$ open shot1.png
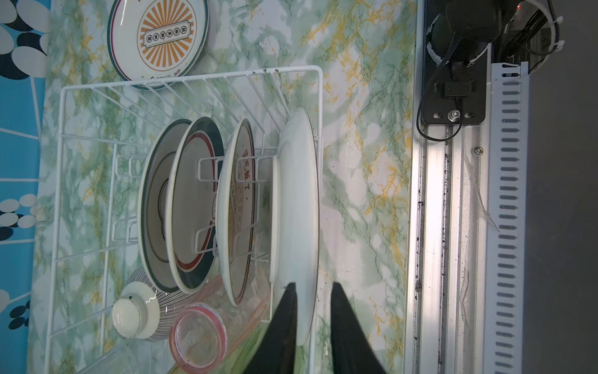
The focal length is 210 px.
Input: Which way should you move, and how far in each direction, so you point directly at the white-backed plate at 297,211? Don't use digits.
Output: eight millimetres to the left / seven millimetres up
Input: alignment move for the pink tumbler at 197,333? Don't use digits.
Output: one hundred fourteen millimetres to the left / one hundred forty-two millimetres down
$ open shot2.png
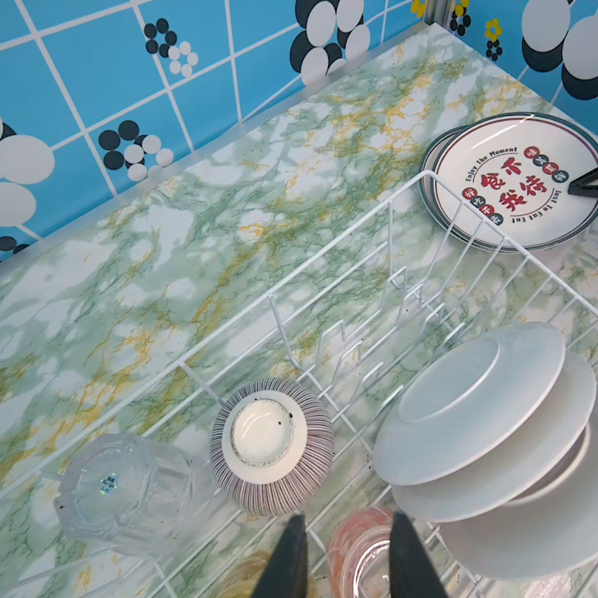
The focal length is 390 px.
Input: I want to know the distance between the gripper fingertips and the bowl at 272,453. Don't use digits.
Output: two hundred nineteen millimetres
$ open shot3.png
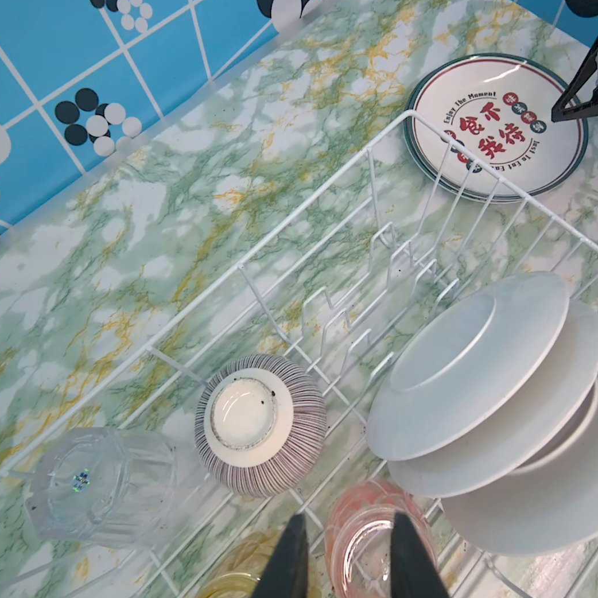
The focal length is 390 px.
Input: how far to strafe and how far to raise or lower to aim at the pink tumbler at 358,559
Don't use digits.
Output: nine millimetres to the right / one hundred thirty-six millimetres down
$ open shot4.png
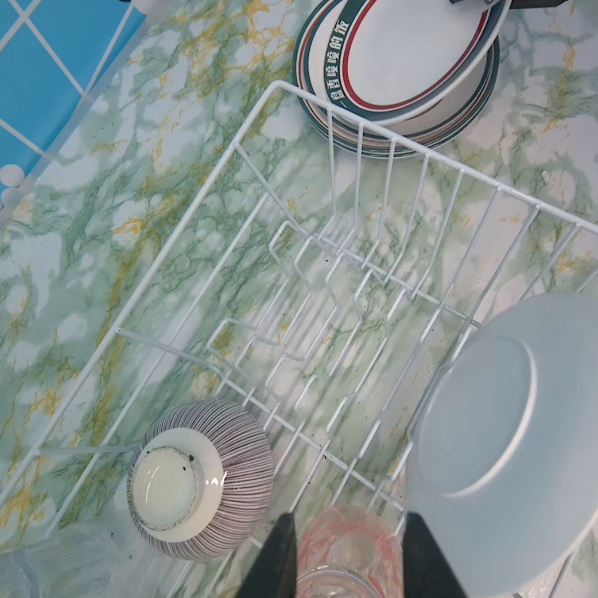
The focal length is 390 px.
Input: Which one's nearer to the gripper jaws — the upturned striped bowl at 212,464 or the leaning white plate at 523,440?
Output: the leaning white plate
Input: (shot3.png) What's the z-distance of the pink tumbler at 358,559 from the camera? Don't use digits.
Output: two hundred twenty-seven millimetres
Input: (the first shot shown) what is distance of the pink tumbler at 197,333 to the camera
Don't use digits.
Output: two hundred ten millimetres
